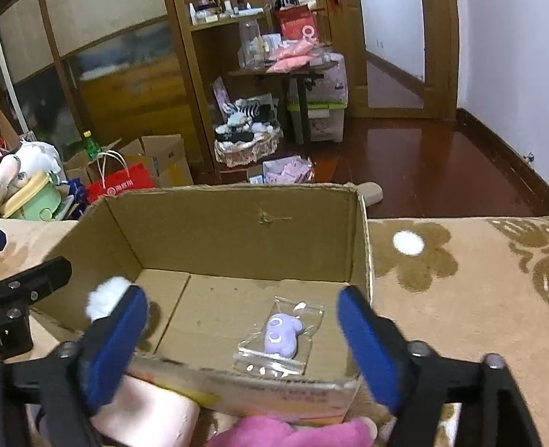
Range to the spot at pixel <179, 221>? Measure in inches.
10.3 inches
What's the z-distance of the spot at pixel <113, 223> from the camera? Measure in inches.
10.8 inches
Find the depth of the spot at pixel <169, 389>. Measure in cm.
16.8 centimetres
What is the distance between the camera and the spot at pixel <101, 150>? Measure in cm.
108.0 centimetres
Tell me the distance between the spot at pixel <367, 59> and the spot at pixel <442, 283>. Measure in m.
1.726 metres
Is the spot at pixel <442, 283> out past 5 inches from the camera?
Yes
